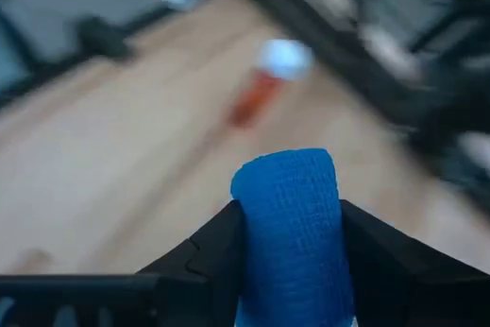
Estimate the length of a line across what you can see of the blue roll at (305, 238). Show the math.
True span: about 2.8 cm
Opposite edges: (247, 241), (342, 237)
Apparent span = sqrt((342 - 247)^2 + (241 - 237)^2) = 95 px
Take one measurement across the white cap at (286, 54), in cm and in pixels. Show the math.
True span: about 3.3 cm
Opposite edges: (282, 78), (290, 39)
Apparent span = sqrt((290 - 282)^2 + (78 - 39)^2) = 40 px
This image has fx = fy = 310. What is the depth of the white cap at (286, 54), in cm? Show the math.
Depth = focal length * true span / apparent span = 310 * 3.3 / 40 = 25.6 cm
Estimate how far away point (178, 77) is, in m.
0.33
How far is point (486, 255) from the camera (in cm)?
42.0
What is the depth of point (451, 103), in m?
0.41
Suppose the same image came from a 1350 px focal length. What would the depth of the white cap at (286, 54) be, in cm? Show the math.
Depth = focal length * true span / apparent span = 1350 * 3.3 / 40 = 111.4 cm
